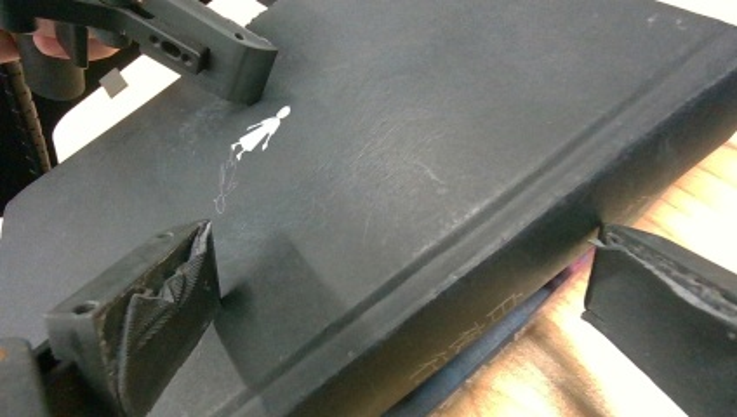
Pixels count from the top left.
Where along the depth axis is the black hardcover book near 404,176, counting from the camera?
Around 0.099 m
